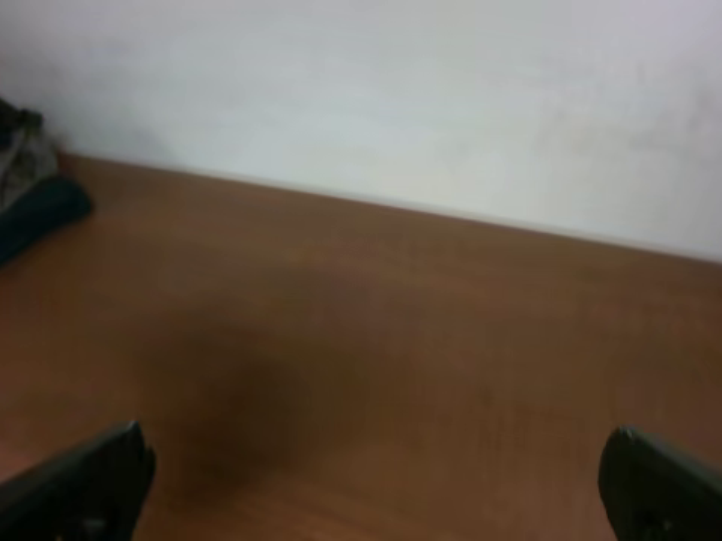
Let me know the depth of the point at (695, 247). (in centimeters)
55.9
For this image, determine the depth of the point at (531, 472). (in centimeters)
37.3
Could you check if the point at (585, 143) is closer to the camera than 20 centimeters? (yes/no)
no
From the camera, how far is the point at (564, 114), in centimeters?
51.1
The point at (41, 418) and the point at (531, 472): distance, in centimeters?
40.7
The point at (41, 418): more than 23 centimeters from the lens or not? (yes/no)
yes
